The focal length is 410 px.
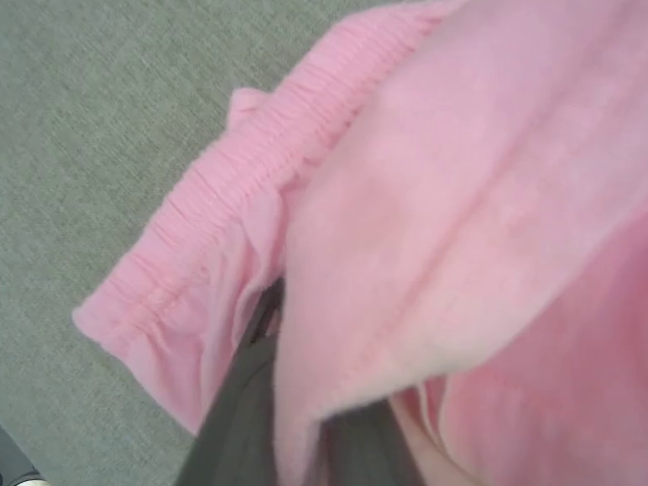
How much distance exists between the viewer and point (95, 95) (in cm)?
13.3

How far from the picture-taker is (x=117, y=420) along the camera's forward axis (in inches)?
5.40

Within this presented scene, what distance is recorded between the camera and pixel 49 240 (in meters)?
0.14

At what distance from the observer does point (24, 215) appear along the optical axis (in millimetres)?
139

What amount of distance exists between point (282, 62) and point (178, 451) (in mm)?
129

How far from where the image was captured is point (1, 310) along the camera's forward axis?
0.14 metres

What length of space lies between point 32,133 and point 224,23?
79mm

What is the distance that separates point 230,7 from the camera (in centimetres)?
12.7

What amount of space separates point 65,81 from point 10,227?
57mm

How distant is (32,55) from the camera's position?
0.14 meters

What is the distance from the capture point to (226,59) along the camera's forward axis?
127 millimetres

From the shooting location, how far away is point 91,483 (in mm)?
142

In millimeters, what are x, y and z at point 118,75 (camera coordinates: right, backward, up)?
(-68, -132, 56)

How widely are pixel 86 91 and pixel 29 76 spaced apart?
0.03 meters

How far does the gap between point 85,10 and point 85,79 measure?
0.95 inches

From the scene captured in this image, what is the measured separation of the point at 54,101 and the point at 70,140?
0.02 meters

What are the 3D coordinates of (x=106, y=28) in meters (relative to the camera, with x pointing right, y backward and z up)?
(-0.073, -0.133, 0.073)

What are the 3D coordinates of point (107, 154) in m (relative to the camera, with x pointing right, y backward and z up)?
(-0.072, -0.132, 0.030)
